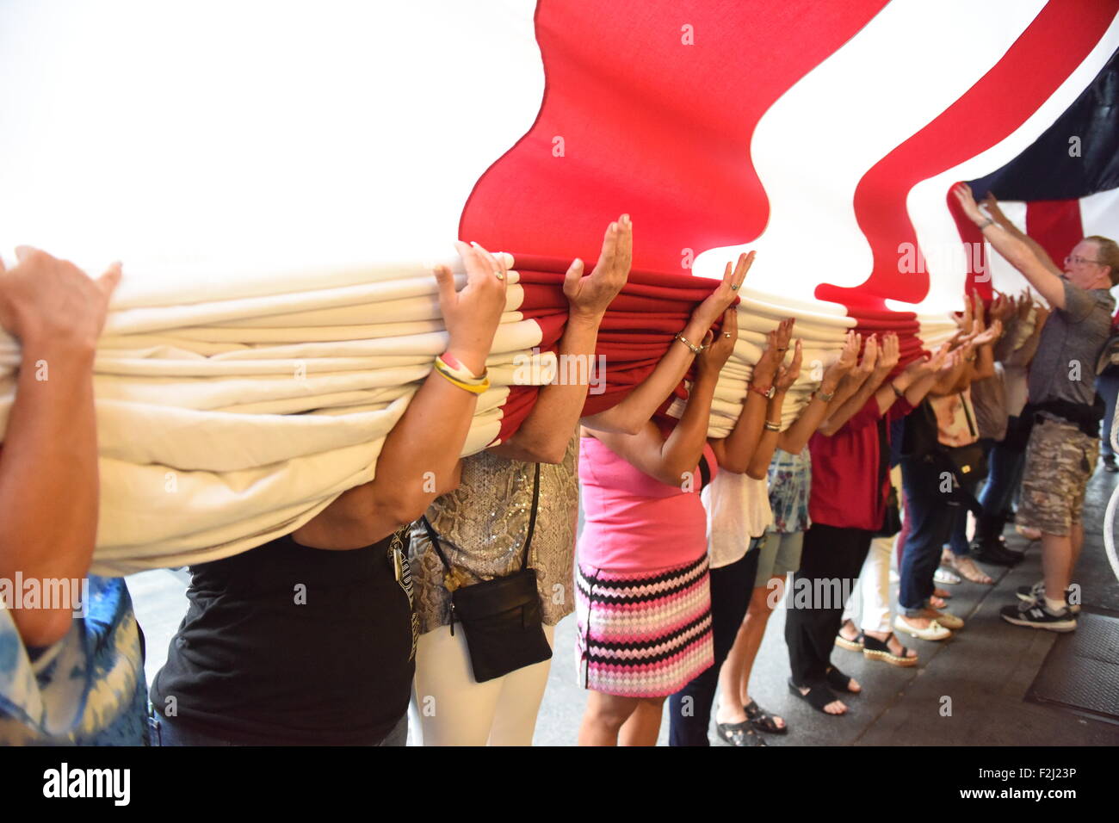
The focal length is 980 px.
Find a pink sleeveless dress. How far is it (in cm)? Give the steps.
Position in the image: (640, 577)
Edges: (631, 465), (649, 696)
Size in pixels = sqrt((649 - 631)**2 + (696 - 465)**2) = 232 px
Actual size ~ 62.0 cm
Depth = focal length * actual size / size in pixels = 980 * 62.0 / 232 = 261.9 cm
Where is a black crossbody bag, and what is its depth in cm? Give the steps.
Position in the image: (502, 611)
Edges: (502, 674), (537, 464)
Size in pixels = sqrt((537 - 502)**2 + (674 - 464)**2) = 213 px
Actual size ~ 47.6 cm
Depth = focal length * actual size / size in pixels = 980 * 47.6 / 213 = 219.0 cm
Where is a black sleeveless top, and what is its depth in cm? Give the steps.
Position in the image: (294, 646)
Edges: (153, 682), (411, 617)
Size in pixels = sqrt((411 - 153)**2 + (682 - 617)**2) = 266 px
Actual size ~ 48.5 cm
Depth = focal length * actual size / size in pixels = 980 * 48.5 / 266 = 178.7 cm
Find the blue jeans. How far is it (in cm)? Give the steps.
Position in the image: (205, 739)
Edges: (151, 734), (406, 734)
Size in pixels = 406 - 151 = 255 px
Actual size ~ 46.0 cm
Depth = focal length * actual size / size in pixels = 980 * 46.0 / 255 = 176.8 cm
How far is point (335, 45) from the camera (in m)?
1.675
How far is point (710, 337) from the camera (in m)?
2.409
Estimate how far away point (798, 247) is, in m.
2.868
